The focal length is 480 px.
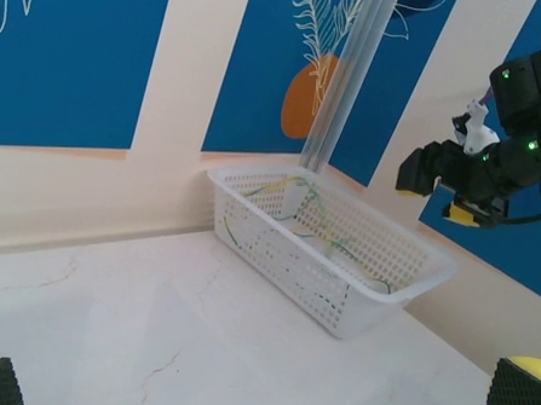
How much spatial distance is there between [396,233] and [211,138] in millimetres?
341

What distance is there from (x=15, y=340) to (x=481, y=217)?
0.526 meters

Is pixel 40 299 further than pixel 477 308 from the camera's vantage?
No

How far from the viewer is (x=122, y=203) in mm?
679

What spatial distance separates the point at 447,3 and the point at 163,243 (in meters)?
0.578

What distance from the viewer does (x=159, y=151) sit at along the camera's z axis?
67.8 cm

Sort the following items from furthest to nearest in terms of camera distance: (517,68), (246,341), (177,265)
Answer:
(177,265)
(246,341)
(517,68)

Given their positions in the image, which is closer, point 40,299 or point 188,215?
point 40,299

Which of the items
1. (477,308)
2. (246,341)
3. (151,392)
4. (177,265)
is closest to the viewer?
(151,392)

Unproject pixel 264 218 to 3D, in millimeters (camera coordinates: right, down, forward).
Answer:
(-9, 22, 651)

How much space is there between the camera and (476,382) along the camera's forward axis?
66.3cm

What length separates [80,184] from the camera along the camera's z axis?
61.3cm

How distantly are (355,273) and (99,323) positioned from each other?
0.450 meters

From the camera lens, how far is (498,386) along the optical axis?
0.307 feet

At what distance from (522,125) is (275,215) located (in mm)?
484

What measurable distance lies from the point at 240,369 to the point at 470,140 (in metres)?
0.382

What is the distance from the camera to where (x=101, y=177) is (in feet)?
2.068

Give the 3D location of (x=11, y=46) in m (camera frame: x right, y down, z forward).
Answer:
(-0.267, -0.161, 0.474)

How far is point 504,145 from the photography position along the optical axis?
1.653 ft

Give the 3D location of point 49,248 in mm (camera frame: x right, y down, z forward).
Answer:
(-297, 62, 619)

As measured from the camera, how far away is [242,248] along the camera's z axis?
72.4 cm

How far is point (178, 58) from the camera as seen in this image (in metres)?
0.620

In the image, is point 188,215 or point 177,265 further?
point 188,215
